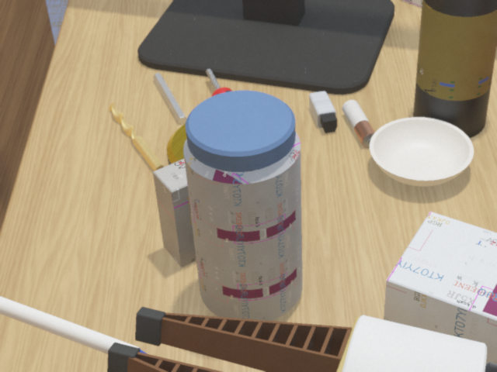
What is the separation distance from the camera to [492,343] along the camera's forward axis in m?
0.547

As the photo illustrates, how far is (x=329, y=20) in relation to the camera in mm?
899

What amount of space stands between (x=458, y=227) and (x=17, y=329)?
0.980ft

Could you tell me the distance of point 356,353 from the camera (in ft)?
1.442

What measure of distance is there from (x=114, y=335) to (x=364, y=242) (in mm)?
191

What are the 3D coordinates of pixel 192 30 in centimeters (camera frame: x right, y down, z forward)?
(-5.3, -14.9, 89.7)

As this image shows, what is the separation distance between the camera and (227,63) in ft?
2.789

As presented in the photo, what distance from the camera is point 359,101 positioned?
0.812 m

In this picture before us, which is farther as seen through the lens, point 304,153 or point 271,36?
point 271,36

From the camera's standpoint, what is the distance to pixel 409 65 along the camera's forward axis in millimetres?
851

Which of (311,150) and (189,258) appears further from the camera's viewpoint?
(311,150)

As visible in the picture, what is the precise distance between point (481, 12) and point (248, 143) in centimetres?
25.3

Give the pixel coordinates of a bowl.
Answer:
[421,150]

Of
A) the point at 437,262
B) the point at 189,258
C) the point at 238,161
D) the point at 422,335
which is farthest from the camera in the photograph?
the point at 189,258

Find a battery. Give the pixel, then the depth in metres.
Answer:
(359, 122), 0.766 metres

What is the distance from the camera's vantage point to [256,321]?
1.674 feet

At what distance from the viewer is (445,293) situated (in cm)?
55.1

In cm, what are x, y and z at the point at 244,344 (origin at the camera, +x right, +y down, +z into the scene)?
(-0.2, 8.4, 49.6)

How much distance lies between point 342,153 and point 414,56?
0.160 metres
